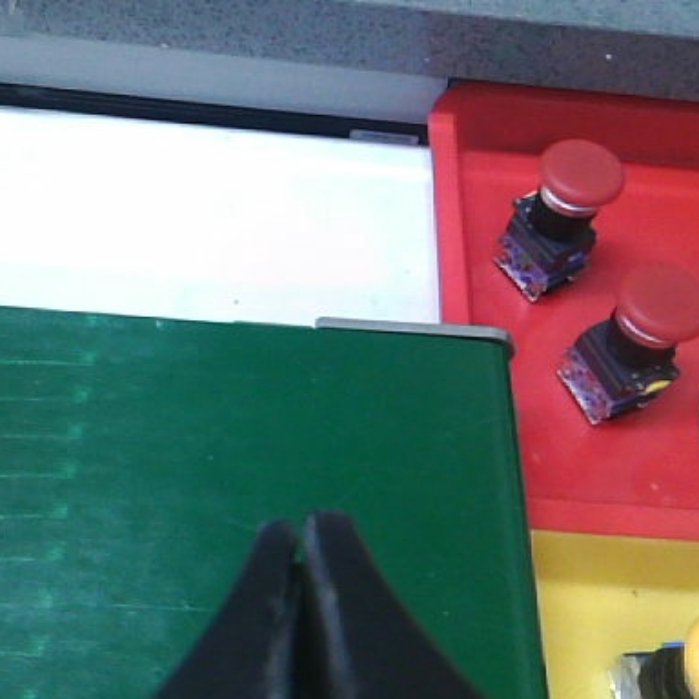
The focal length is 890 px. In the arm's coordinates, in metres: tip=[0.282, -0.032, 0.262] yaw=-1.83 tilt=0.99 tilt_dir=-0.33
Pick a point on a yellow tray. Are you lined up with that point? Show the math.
Yellow tray: pixel (617, 596)
Spot straight below the gripper: below the picture
Error right in the picture ≈ 0.147 m
Error up in the picture ≈ 0.089 m
Picture right, in the arm's axes = (cos(yaw), sin(yaw)) = (cos(-1.83), sin(-1.83)) = (-0.256, -0.967)
Picture up, in the arm's axes = (-sin(yaw), cos(yaw)) = (0.967, -0.256)
Move = error right * picture right + error up * picture up = 0.147 * (-0.256, -0.967) + 0.089 * (0.967, -0.256) = (0.048, -0.165) m
New position = tip + move = (0.282, -0.032) + (0.048, -0.165) = (0.330, -0.197) m
Length of the move = sqrt(0.048^2 + (-0.165)^2) = 0.172 m
Lined up (within 0.02 m)? 0.172 >= 0.02, so no
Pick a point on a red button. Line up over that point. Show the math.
Red button: pixel (661, 301)
Spot straight below the gripper: below the picture
Error right in the picture ≈ 0.156 m
Error up in the picture ≈ 0.179 m
Picture right, in the arm's axes = (cos(yaw), sin(yaw)) = (cos(-1.83), sin(-1.83)) = (-0.256, -0.967)
Picture up, in the arm's axes = (-sin(yaw), cos(yaw)) = (0.967, -0.256)
Move = error right * picture right + error up * picture up = 0.156 * (-0.256, -0.967) + 0.179 * (0.967, -0.256) = (0.133, -0.197) m
New position = tip + move = (0.282, -0.032) + (0.133, -0.197) = (0.415, -0.229) m
Length of the move = sqrt(0.133^2 + (-0.197)^2) = 0.238 m
Lined up already (within 0.02 m)? 0.238 >= 0.02, so no
